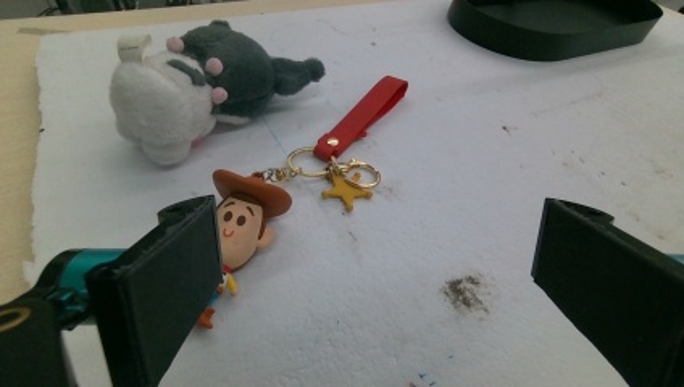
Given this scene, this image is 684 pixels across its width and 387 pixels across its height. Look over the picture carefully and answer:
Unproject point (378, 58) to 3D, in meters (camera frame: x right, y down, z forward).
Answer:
(0.034, -0.126, 0.326)

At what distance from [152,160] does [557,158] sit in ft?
0.910

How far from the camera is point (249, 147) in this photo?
22.7cm

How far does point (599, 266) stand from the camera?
7.4cm

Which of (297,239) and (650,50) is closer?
(297,239)

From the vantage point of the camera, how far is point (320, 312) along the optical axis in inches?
6.32

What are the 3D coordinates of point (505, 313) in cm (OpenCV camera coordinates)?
(8.0, 5.9, 17.1)

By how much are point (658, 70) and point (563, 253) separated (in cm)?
45.2

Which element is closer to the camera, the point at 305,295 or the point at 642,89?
the point at 305,295

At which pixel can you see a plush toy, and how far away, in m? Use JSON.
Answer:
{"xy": [192, 86], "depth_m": 0.187}

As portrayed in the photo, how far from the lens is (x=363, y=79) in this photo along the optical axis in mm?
298

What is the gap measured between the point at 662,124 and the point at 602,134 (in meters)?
0.074

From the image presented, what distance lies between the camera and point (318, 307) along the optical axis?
16.2 cm

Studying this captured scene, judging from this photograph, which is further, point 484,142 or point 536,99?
point 536,99

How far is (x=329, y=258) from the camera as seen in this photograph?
179 mm

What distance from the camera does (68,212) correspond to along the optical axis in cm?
17.9

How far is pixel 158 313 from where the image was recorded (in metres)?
0.065

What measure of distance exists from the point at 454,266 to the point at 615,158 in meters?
0.183
